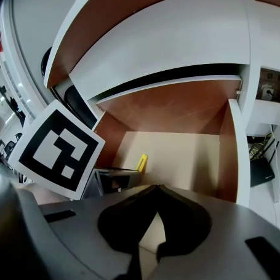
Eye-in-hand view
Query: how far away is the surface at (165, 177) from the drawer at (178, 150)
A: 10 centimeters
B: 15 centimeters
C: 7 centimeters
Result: C
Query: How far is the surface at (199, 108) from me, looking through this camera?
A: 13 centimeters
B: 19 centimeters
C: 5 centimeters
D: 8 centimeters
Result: A
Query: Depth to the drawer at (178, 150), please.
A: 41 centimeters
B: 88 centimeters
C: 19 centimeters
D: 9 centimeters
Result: C
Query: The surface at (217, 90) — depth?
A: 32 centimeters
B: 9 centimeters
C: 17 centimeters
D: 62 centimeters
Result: B
